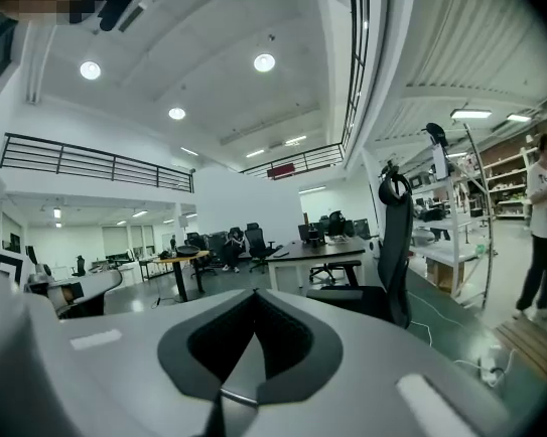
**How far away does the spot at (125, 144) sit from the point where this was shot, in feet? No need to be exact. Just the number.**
10

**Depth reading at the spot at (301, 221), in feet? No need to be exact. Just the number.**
14

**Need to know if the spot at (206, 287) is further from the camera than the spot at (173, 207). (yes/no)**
no

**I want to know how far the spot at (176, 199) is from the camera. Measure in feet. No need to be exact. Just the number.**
15

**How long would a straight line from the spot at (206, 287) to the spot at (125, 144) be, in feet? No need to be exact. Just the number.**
16

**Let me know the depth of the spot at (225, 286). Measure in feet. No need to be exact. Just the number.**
8

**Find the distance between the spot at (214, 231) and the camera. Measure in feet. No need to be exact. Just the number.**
16

